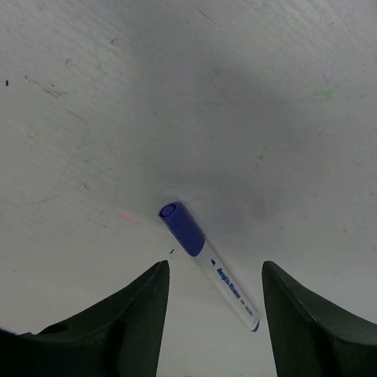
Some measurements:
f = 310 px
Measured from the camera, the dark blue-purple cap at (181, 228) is 6.3in away.
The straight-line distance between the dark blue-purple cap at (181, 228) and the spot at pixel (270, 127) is 2.6in.
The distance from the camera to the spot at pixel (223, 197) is 6.4in.
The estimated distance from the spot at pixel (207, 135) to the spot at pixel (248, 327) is 7.0in.
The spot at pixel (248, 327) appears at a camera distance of 9.7in.
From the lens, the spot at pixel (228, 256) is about 7.5in away.
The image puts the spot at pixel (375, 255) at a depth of 7.5in.
